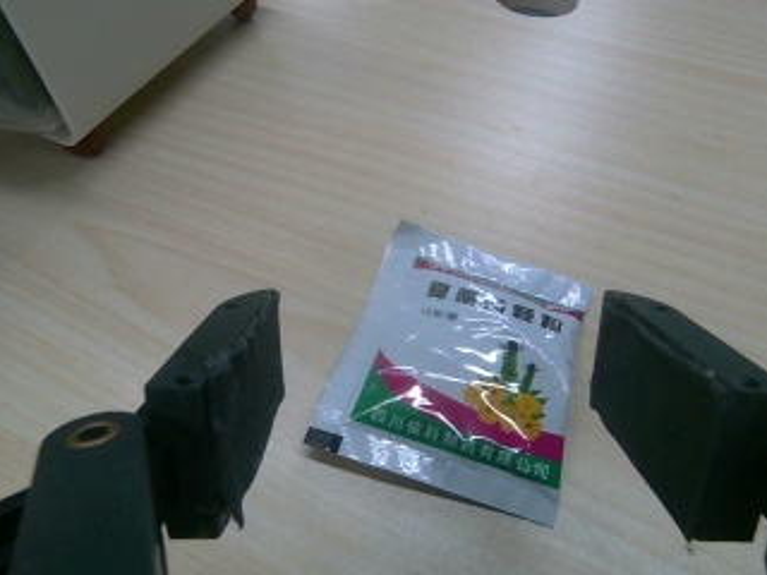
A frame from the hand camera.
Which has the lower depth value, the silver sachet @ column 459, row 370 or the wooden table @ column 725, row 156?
the silver sachet
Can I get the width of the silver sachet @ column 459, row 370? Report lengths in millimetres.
67 mm
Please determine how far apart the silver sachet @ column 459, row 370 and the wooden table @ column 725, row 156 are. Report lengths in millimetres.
165 mm
